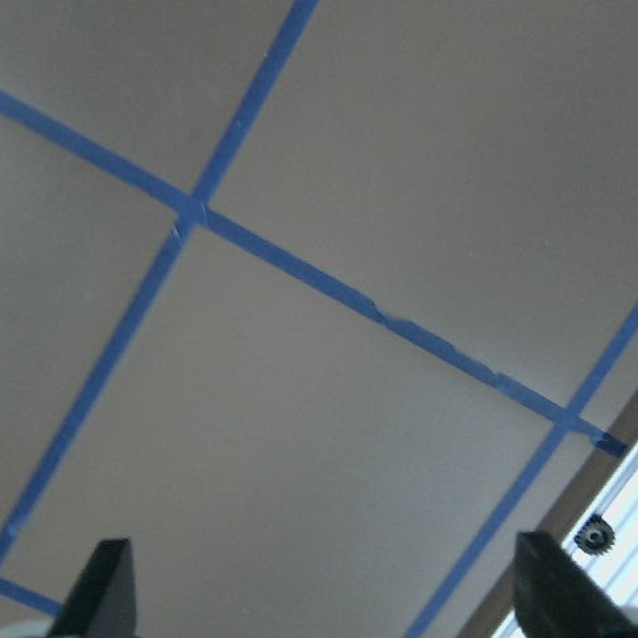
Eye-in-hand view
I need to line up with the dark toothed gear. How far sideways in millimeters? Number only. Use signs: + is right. +175
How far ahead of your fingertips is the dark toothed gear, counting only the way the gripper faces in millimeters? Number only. 195
